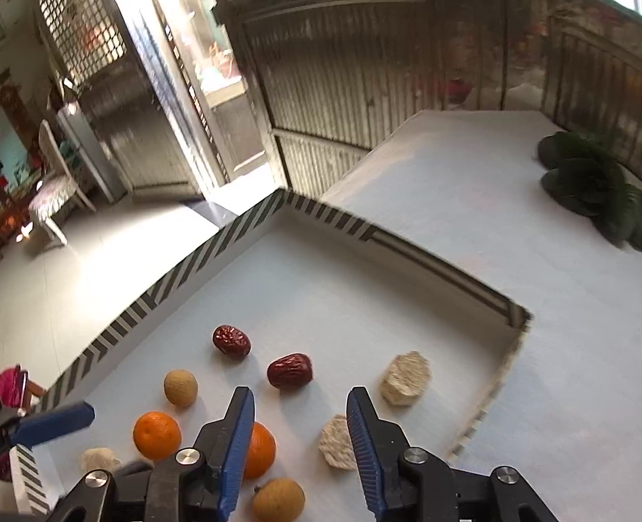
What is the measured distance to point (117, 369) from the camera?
20.5 centimetres

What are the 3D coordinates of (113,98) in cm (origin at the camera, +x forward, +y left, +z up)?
(143.0, 121.1, 107.9)

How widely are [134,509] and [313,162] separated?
1.043 meters

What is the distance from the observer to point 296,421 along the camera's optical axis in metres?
0.166

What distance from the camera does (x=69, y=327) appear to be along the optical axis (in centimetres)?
132.1

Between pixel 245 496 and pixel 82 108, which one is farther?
pixel 82 108

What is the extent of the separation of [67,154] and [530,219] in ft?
10.302

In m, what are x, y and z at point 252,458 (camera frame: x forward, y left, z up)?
(0.132, 0.034, -0.098)

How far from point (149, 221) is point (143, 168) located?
1.327 ft

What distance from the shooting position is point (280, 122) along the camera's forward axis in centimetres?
99.4

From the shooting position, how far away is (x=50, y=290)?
5.304 ft

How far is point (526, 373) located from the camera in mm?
164

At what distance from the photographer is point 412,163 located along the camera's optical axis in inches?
13.56

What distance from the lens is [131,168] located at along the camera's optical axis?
6.261ft

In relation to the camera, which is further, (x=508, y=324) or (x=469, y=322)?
(x=469, y=322)

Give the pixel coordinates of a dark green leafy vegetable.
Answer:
(597,192)

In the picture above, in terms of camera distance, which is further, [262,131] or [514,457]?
[262,131]

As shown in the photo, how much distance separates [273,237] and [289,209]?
2.9 centimetres
